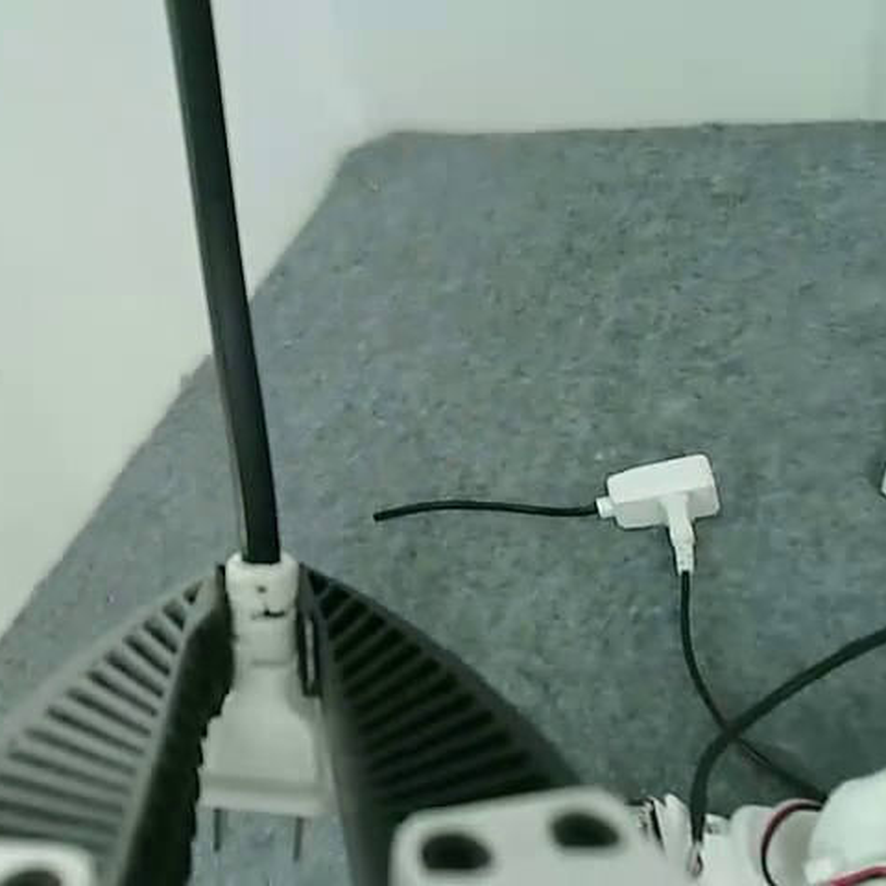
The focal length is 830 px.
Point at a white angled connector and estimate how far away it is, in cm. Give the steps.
Position in the image: (670, 493)
Endpoints: (648, 527), (700, 455)
Span in pixels = sqrt((700 - 648)^2 + (527 - 455)^2) = 89 px
Actual span: about 4.5 cm
Depth = focal length * actual span / span in pixels = 830 * 4.5 / 89 = 42.0 cm
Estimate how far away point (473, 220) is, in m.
0.649
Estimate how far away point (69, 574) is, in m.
0.555
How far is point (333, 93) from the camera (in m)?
0.728
